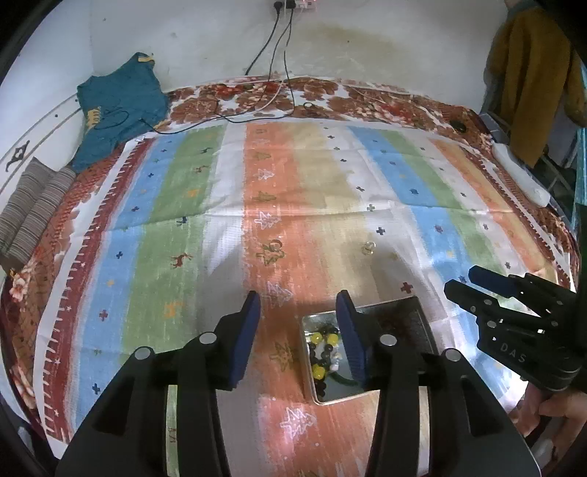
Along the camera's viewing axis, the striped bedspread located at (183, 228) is 34.0 cm out.
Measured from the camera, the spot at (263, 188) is 42.1 cm away.
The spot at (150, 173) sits 43.8 cm from the camera.
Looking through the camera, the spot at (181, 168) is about 44.9 cm away.
